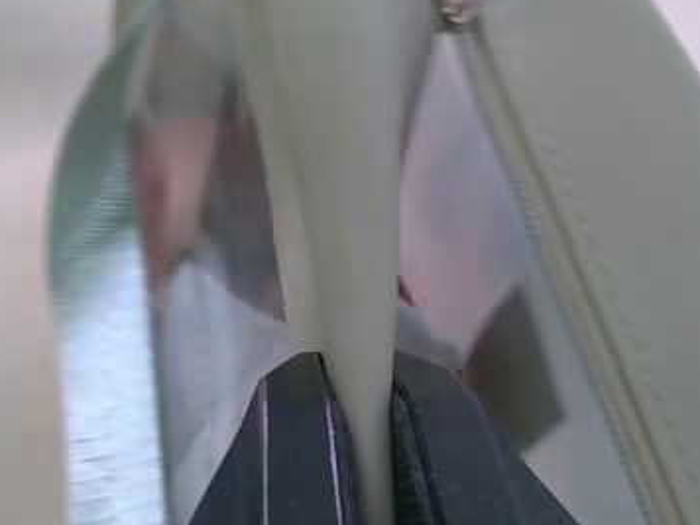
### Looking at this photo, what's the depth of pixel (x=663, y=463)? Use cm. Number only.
9.1

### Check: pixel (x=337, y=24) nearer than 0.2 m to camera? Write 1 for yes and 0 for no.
1

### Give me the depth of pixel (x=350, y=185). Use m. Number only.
0.085

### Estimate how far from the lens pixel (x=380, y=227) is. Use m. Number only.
0.084

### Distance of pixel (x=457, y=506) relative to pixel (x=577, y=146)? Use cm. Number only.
6.2

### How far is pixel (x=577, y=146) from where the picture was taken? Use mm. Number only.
109

